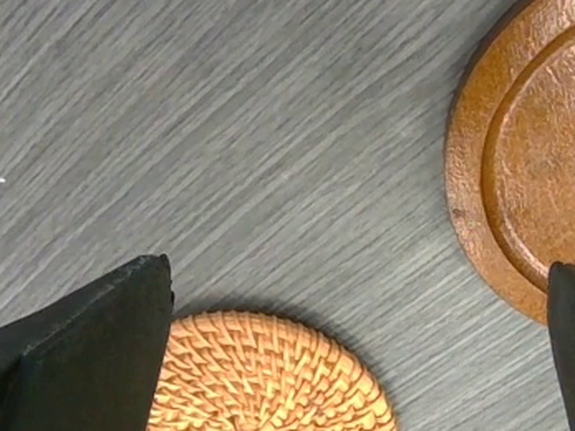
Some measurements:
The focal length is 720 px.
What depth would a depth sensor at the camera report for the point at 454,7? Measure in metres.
roughly 0.169m
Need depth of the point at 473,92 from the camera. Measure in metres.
roughly 0.168m
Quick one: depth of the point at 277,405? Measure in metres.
roughly 0.231m
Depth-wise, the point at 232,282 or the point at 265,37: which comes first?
the point at 265,37
